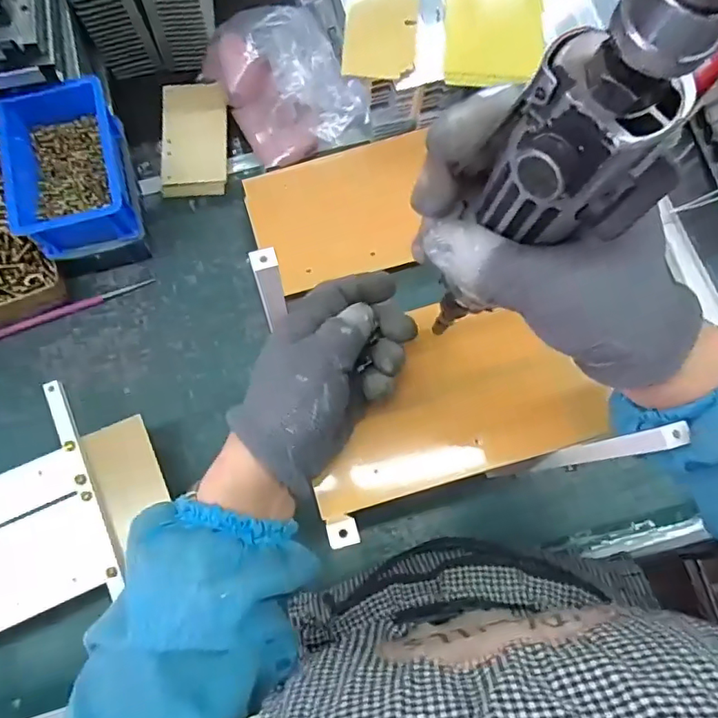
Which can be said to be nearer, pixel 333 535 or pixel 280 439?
pixel 333 535

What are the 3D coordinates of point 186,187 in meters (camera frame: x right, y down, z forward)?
(-0.188, -0.187, 0.592)

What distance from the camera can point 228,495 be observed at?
275 millimetres

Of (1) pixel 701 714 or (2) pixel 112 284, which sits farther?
(2) pixel 112 284

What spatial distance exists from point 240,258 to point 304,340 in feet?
1.02

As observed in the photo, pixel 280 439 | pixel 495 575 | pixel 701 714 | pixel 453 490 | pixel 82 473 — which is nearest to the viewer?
pixel 701 714

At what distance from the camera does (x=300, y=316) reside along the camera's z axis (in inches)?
12.50

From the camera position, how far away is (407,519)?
506 mm

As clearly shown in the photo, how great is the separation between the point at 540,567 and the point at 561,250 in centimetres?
28.2

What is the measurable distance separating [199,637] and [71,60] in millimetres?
553

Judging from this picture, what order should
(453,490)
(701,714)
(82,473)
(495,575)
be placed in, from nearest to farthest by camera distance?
(701,714)
(495,575)
(82,473)
(453,490)

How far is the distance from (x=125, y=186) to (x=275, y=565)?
1.348ft

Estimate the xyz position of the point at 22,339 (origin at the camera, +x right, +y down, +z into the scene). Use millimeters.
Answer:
(-338, -20, 537)

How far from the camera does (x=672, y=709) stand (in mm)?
194

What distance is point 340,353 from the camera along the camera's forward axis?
0.971 ft

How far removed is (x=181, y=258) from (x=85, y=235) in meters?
0.10

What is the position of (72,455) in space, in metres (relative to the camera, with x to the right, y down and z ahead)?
(-0.245, 0.082, 0.457)

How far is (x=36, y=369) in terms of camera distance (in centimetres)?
52.9

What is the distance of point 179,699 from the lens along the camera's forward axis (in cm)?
24.9

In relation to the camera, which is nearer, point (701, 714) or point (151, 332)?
point (701, 714)

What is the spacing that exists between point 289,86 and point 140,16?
178mm

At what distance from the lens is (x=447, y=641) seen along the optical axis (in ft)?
0.89

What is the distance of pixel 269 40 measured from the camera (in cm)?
57.4
